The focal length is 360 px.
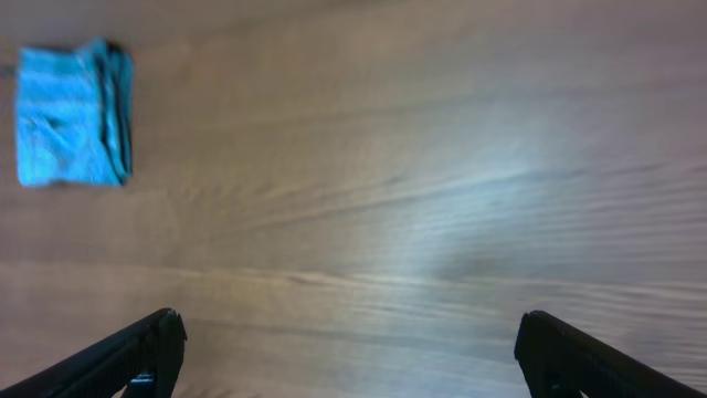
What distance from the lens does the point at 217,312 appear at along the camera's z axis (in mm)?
512

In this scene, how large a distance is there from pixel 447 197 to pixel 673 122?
9.31 inches

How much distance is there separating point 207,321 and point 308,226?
0.21 metres

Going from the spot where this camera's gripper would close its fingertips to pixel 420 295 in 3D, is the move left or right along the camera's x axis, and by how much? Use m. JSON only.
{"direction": "right", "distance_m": 0.083}

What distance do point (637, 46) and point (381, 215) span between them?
333mm

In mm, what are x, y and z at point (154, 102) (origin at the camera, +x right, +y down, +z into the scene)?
(-329, -160, 597)

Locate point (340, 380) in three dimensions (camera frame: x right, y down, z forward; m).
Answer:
(-0.012, 0.228, 0.444)

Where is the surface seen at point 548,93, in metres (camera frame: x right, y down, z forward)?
(0.225, -0.118, 0.404)

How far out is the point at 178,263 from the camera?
0.54 meters

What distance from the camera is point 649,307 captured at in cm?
35.3

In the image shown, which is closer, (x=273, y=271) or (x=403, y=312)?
(x=403, y=312)

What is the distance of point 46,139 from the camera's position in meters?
0.59

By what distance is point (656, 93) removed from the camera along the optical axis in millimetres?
371

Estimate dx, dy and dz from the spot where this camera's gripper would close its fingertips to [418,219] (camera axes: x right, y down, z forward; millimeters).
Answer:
(82, -8, 341)

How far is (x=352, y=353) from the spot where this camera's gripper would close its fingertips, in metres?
0.38

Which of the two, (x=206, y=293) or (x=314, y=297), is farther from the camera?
(x=206, y=293)

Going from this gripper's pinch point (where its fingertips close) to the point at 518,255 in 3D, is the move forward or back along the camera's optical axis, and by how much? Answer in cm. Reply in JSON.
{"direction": "forward", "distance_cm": 30.1}

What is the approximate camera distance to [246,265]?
504 mm

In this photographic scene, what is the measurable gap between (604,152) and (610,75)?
0.278ft

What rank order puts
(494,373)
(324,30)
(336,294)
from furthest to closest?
1. (324,30)
2. (336,294)
3. (494,373)

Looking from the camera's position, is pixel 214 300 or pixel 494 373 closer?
pixel 494 373

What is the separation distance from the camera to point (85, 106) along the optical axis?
58.1 centimetres

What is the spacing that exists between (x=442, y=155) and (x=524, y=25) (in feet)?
0.59

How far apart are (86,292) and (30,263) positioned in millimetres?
157

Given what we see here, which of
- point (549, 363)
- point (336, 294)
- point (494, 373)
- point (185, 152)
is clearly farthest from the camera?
point (185, 152)

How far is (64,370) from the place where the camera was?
61mm

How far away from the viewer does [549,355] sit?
81 millimetres
